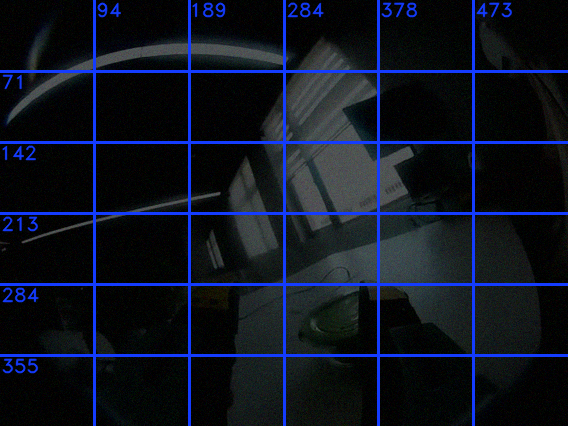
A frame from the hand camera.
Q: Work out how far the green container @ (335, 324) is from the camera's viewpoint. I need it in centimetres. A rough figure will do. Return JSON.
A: {"value_cm": 22}
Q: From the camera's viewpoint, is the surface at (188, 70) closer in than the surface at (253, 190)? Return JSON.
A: {"value": true}
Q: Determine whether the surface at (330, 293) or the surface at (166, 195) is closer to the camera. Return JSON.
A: {"value": "surface at (330, 293)"}
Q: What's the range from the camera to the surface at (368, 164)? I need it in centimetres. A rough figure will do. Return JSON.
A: {"value_cm": 151}
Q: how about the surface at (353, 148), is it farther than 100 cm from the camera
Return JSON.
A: {"value": true}
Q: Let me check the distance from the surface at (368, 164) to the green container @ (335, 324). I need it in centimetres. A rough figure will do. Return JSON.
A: {"value_cm": 152}
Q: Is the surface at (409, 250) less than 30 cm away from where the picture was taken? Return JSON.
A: {"value": false}
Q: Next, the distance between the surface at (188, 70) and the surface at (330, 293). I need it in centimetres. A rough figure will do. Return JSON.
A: {"value_cm": 218}
